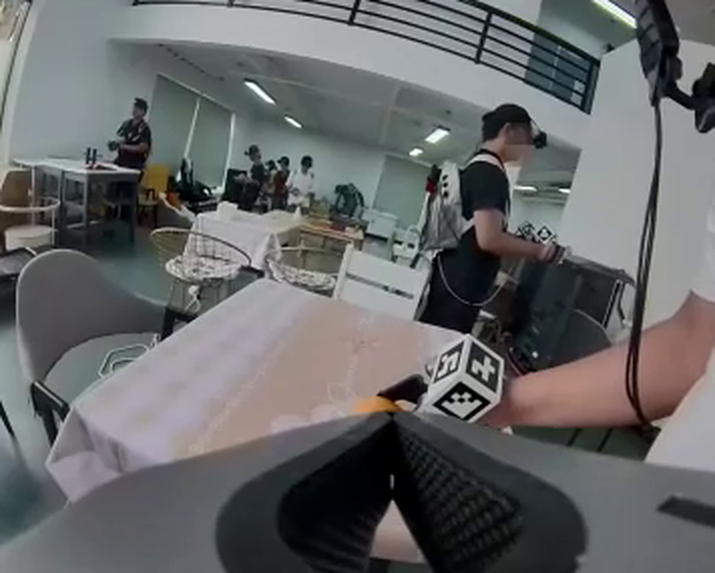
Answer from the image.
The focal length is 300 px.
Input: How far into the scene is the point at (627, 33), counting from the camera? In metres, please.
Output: 3.13 m.
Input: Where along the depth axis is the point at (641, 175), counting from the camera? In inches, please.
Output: 78 in.
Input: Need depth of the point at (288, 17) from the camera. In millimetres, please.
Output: 2652 mm.
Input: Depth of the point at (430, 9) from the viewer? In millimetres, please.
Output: 2627 mm.
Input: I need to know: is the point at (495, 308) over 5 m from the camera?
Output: No.
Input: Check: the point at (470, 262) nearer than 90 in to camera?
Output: Yes.
